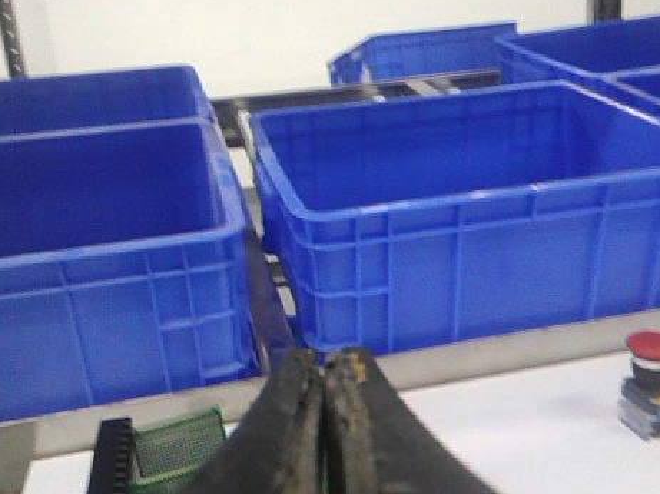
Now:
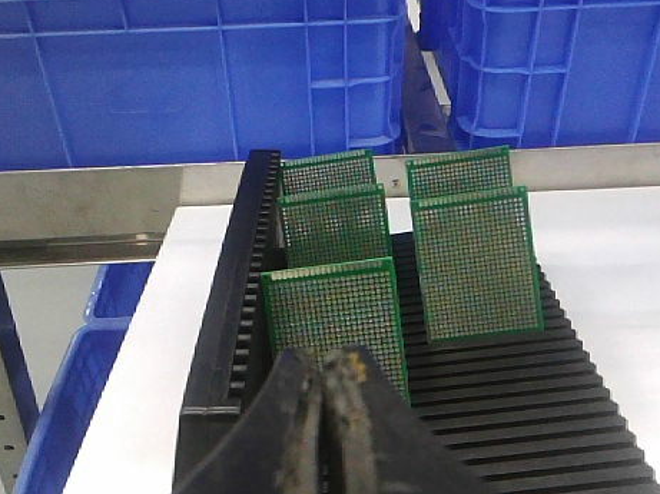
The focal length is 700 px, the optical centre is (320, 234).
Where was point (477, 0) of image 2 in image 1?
[303, 238]
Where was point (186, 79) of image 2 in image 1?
[35, 337]
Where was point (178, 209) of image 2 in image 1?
[33, 463]
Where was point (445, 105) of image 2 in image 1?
[292, 316]
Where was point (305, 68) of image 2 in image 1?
[153, 313]
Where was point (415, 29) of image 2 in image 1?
[261, 235]
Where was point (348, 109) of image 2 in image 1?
[198, 344]
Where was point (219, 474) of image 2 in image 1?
on the gripper
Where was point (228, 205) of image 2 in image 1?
[86, 452]
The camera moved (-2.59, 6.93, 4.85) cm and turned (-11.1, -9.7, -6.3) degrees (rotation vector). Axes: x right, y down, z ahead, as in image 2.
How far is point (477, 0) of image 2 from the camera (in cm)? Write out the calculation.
In image 1: (303, 238)
Lens distortion: small
With the camera's turn undone = (303, 238) rotated by (11.1, 9.7, 6.3) degrees = (430, 105)
Parallax in y = 105 - 0 = 105 px
Pixels from centre = 105 - 234 = -129 px
Depth = (focal length × move down - pixels from centre × move ahead) / parallax = (700 × 6.93 - (-129) × 4.85) / 105 = (4851 - (-625.65)) / 105 = 5476.65 / 105 = 52.2 cm
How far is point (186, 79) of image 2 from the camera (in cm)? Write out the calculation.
In image 1: (35, 337)
Lens distortion: small
With the camera's turn undone = (35, 337) rotated by (11.1, 9.7, 6.3) degrees = (165, 175)
Parallax in y = 175 - 79 = 96 px
Pixels from centre = 175 - 234 = -59 px
Depth = (focal length × move down - pixels from centre × move ahead) / parallax = (700 × 6.93 - (-59) × 4.85) / 96 = (4851 - (-286.15)) / 96 = 5137.15 / 96 = 53.5 cm
